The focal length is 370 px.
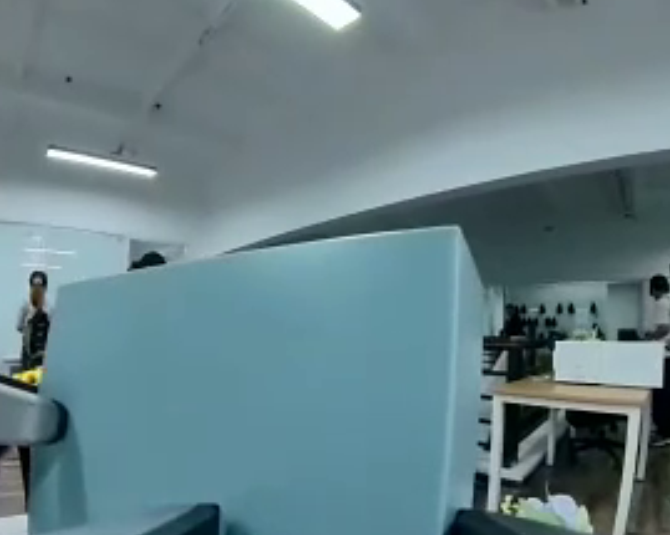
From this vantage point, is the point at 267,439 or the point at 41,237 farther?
the point at 41,237

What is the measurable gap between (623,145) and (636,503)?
219.4 cm

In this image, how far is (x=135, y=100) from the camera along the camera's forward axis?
4095 millimetres

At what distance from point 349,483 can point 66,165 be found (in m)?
5.812

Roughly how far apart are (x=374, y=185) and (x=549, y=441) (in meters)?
2.578

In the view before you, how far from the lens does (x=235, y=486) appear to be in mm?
95

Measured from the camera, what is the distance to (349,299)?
0.337 feet

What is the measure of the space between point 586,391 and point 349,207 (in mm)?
2488

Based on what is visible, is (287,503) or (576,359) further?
(576,359)

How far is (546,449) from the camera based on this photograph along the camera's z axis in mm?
2564

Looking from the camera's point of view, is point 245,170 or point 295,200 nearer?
point 295,200

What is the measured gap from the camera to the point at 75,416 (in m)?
0.156

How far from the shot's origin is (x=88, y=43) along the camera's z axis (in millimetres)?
3091

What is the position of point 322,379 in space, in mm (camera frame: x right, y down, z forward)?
(-3, 30, 98)

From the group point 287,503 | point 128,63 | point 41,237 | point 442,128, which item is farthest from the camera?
point 41,237

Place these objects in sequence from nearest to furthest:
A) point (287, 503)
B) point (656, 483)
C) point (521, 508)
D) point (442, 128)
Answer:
point (287, 503) < point (521, 508) < point (656, 483) < point (442, 128)

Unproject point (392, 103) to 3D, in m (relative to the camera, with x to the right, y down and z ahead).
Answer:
(0.506, -1.479, 3.311)

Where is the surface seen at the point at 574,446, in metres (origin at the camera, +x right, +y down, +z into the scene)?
(2.067, 1.467, 2.670)

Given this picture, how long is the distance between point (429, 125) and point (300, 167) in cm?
159.7

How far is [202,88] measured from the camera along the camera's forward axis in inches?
156.94

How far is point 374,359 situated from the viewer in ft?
0.314

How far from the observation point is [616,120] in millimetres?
2035

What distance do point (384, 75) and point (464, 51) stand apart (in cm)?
78.5
